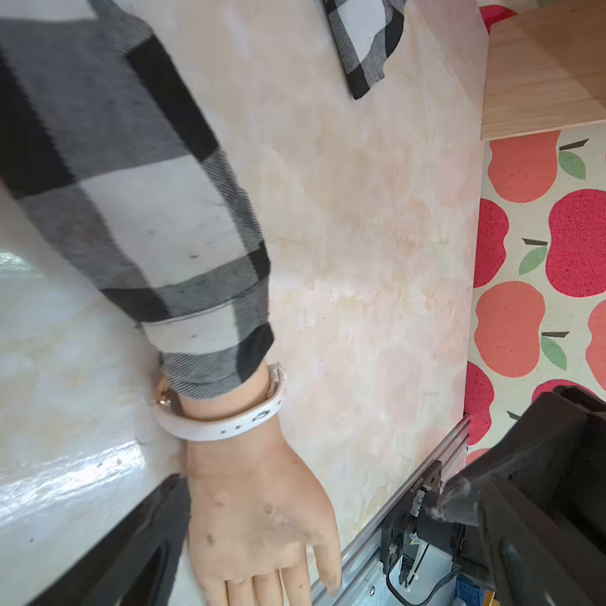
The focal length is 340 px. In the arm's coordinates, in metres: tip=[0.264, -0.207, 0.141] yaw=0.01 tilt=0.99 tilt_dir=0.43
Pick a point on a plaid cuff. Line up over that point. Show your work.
Plaid cuff: pixel (65, 87)
Where the gripper would land: (130, 388)
Offset right in the image ≈ -0.031 m
Offset up in the image ≈ 0.109 m
Image right, in the arm's axes = (cos(yaw), sin(yaw)) = (cos(0.01), sin(0.01)) = (1.000, 0.010)
Image up, in the arm's axes = (-sin(yaw), cos(yaw)) = (-0.010, 1.000)
Move = offset right · image right + offset up · image up = -0.031 · (1.000, 0.010) + 0.109 · (-0.010, 1.000) = (-0.032, 0.109) m
Target = tip + move = (0.264, -0.207) + (-0.032, 0.109) = (0.232, -0.098) m
Length of the move = √((-0.032)² + 0.109²) = 0.114 m
Lined up to begin with (within 0.02 m)? 0.114 ≥ 0.02, so no
